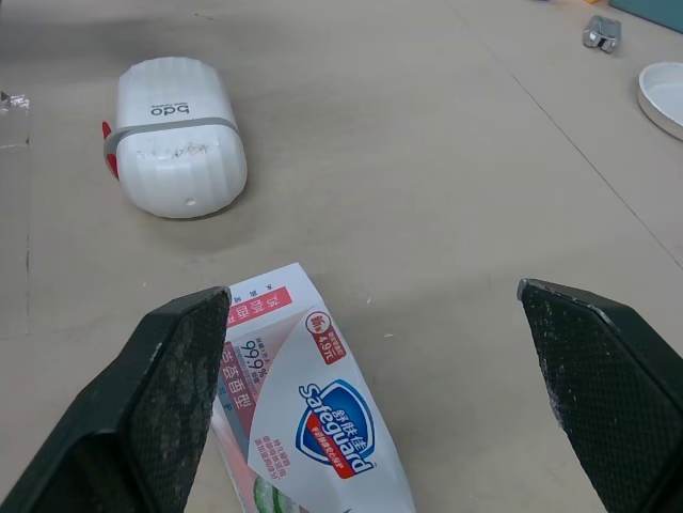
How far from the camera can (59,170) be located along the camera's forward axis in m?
0.243

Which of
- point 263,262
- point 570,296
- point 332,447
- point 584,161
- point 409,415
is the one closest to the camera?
point 570,296

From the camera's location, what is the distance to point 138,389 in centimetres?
5.9

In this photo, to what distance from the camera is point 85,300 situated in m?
0.198

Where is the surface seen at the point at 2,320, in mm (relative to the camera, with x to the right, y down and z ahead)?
(-157, 29, 189)

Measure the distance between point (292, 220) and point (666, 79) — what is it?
377mm

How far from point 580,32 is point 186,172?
1.401 feet

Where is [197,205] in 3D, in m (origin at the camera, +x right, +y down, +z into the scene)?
(-0.077, -0.027, 0.220)

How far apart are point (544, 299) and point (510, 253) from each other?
16.1cm

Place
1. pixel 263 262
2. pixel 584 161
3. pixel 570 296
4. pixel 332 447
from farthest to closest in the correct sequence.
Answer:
pixel 584 161 > pixel 263 262 > pixel 332 447 > pixel 570 296

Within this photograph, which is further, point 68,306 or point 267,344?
point 68,306

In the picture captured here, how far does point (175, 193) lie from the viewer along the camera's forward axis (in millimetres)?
211

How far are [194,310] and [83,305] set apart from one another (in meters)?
0.151

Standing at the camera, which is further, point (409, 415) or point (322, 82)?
point (322, 82)

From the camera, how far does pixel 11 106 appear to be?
0.269m

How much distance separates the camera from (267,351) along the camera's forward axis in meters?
0.159

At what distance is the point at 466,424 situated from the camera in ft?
0.568

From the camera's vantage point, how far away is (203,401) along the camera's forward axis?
0.081m

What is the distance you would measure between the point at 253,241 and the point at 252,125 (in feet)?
0.316

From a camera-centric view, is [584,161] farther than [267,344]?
Yes

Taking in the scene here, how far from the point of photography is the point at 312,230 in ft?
0.771

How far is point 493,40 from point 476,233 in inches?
9.85

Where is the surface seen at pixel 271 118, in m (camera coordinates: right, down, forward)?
(-0.049, -0.096, 0.286)
